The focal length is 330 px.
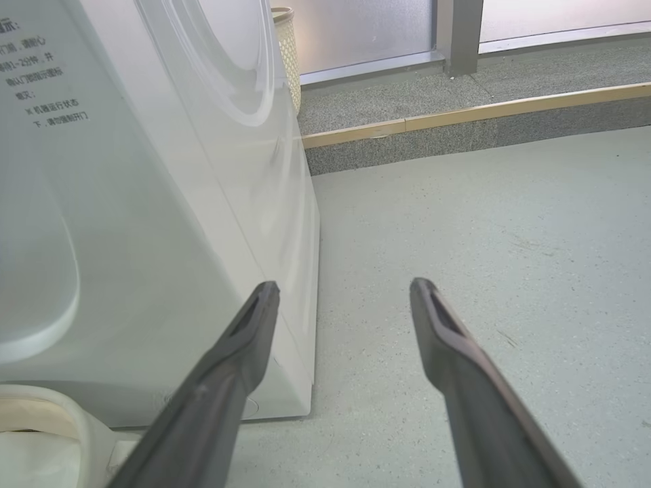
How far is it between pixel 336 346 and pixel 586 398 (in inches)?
14.04

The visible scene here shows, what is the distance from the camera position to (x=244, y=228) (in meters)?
0.299

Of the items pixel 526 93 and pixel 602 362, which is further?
pixel 526 93

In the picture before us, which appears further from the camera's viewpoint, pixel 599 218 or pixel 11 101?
pixel 599 218

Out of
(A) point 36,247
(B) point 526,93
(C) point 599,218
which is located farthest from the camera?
(B) point 526,93

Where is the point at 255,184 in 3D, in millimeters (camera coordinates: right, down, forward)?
(-72, -61, 344)

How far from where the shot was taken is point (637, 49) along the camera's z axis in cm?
91.6

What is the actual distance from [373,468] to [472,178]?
26.35 inches

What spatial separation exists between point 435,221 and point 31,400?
69.4 cm

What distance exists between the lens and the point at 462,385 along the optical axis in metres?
0.071

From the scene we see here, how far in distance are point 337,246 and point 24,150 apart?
22.58 inches

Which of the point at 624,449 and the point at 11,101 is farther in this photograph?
the point at 624,449

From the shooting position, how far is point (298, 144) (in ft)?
2.001

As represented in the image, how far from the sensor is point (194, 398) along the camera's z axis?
68 millimetres

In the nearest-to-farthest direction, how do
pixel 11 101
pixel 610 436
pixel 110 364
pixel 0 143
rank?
pixel 11 101, pixel 0 143, pixel 110 364, pixel 610 436

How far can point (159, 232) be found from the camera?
21.8 cm

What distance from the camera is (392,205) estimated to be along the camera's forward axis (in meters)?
0.794

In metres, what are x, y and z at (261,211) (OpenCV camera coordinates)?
(-0.067, -0.034, 0.352)

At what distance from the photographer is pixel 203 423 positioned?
64 millimetres

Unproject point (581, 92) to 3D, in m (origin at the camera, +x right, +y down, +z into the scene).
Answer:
(0.646, -0.384, 0.792)

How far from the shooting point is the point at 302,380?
0.435 metres

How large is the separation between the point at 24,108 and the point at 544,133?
41.01 inches

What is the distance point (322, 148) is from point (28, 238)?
71.9 cm
